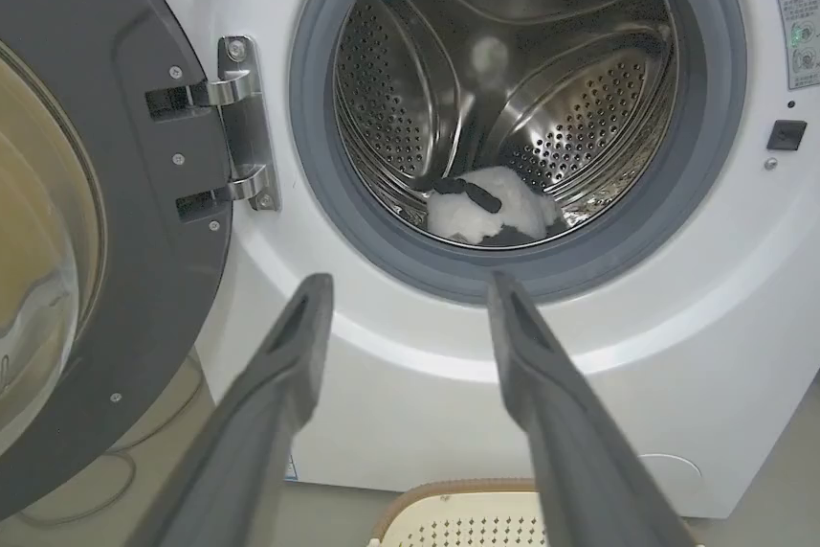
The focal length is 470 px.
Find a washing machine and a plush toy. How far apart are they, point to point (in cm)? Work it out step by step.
Washing machine: pixel (157, 114), depth ≈ 31.4 cm
Plush toy: pixel (484, 207), depth ≈ 53.9 cm
Offset in the image plane ≈ 25.7 cm
Depth offset = 53.9 - 31.4 = 22.5 cm
Distance = sqrt(offset in the image plane^2 + depth offset^2) = sqrt(25.7^2 + 22.5^2) = 34.2 cm
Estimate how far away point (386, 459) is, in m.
0.55
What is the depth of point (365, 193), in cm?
47.7
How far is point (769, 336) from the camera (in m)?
0.40
